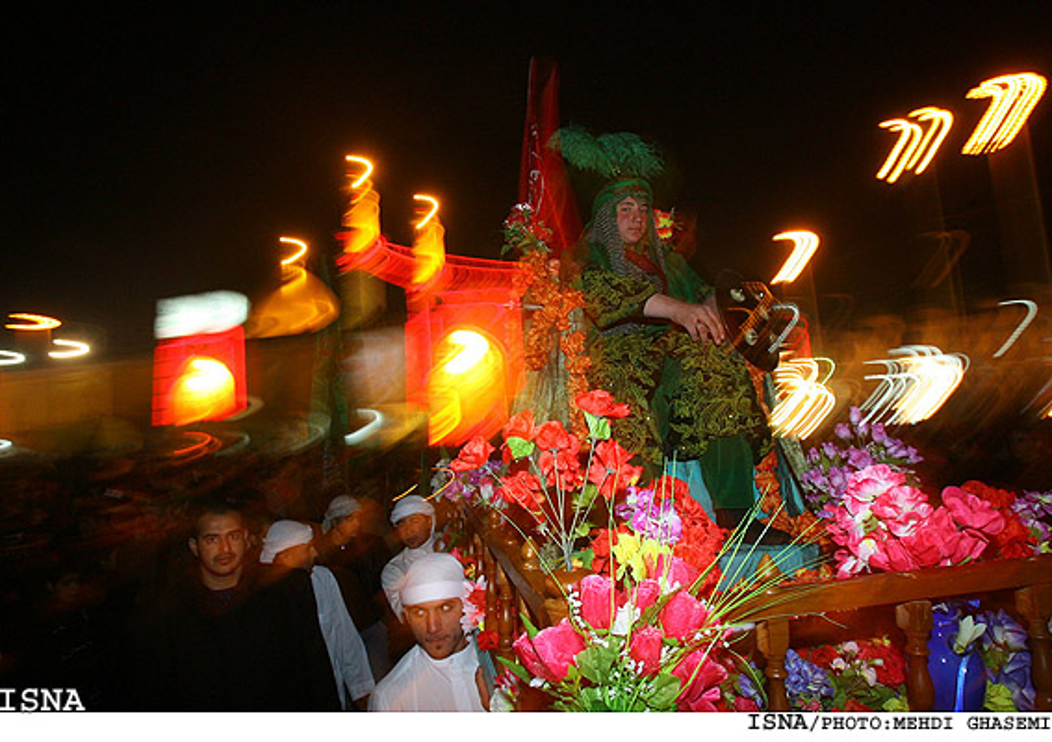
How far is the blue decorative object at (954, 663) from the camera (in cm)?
193.4
